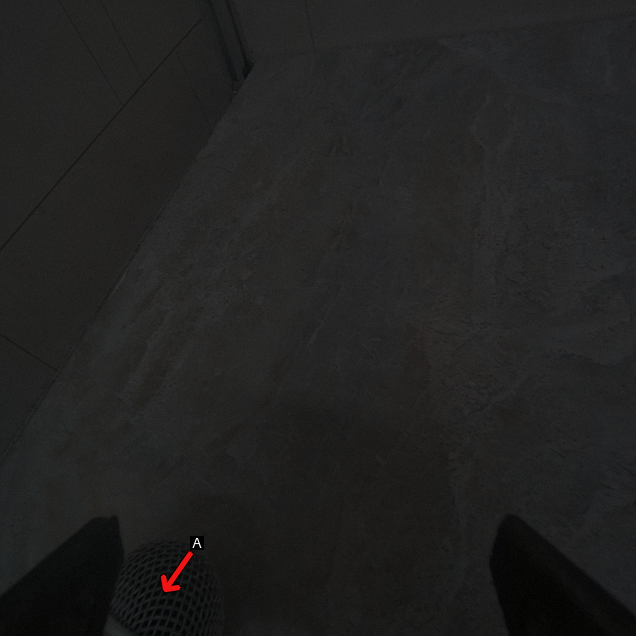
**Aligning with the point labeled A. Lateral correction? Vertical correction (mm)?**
Left: 49 millimeters, down: 58 millimeters.

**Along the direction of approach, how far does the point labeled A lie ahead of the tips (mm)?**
Roughly 19 millimeters.

